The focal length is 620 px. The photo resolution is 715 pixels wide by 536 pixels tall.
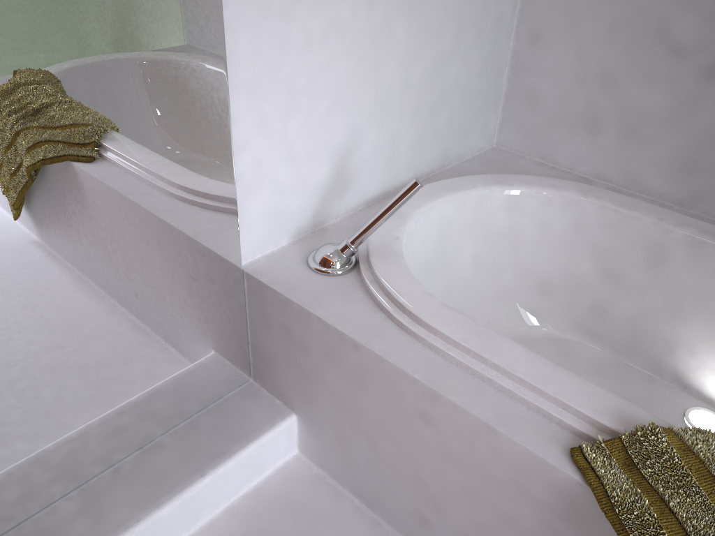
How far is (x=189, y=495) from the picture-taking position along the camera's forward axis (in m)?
1.27

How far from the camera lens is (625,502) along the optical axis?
2.88 ft

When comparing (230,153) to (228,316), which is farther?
(228,316)

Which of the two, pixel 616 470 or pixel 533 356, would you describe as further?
pixel 533 356

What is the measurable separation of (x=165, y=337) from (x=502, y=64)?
1266mm

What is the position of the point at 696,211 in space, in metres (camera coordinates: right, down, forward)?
(0.91, -0.15, 1.67)

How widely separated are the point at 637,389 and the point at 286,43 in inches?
48.7

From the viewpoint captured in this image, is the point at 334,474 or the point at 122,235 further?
the point at 334,474

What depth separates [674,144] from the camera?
1.65 metres

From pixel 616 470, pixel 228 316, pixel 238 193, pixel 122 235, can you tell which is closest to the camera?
pixel 616 470

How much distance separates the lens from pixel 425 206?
1.58 m

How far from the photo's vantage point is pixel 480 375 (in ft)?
3.58

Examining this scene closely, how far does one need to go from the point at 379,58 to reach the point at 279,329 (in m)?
0.66

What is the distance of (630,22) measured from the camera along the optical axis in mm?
1604

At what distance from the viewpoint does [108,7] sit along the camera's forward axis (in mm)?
915

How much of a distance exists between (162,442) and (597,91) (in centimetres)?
145

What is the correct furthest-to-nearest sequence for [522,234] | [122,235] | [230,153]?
[522,234] > [230,153] > [122,235]

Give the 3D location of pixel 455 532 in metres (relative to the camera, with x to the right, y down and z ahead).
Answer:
(0.19, 0.51, 1.19)

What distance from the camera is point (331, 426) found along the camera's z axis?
1.35 m

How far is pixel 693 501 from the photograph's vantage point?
860 millimetres

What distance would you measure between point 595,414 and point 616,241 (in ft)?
2.59

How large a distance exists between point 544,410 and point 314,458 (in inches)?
25.3

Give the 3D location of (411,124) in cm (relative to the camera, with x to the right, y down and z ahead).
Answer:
(14, -38, 164)
